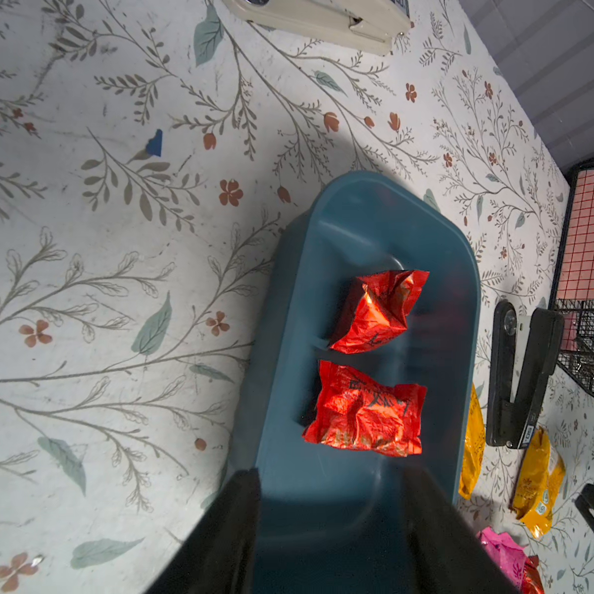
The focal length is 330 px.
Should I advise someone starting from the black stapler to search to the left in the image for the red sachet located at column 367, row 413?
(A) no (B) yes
(B) yes
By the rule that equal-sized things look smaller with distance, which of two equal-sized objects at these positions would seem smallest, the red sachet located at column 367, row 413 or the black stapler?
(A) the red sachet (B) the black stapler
(B) the black stapler
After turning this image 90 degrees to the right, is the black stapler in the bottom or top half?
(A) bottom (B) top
(A) bottom
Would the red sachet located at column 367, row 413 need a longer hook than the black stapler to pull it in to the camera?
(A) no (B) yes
(A) no
